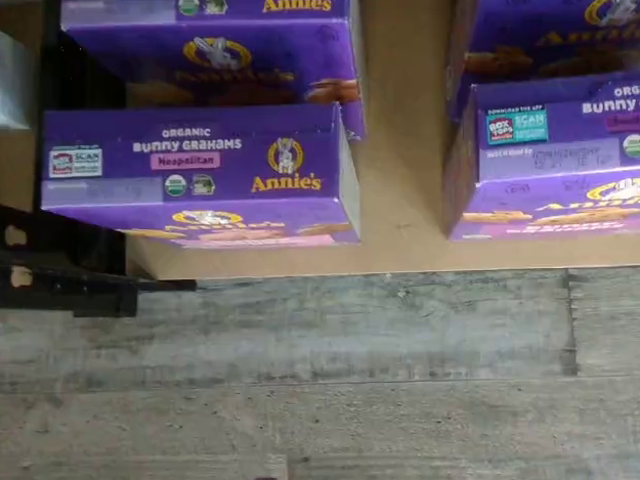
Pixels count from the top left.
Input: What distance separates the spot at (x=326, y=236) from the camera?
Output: I'd estimate 400 mm.
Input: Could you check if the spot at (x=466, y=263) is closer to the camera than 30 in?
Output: Yes
